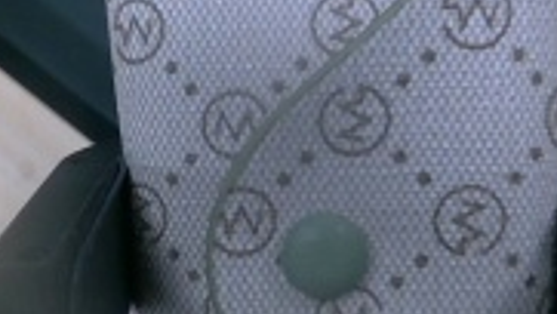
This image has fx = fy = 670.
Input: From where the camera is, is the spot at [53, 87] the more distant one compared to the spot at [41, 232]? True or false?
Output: true
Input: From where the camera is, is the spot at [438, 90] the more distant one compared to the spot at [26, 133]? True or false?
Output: false
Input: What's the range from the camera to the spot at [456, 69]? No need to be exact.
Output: I'd estimate 7 centimeters.
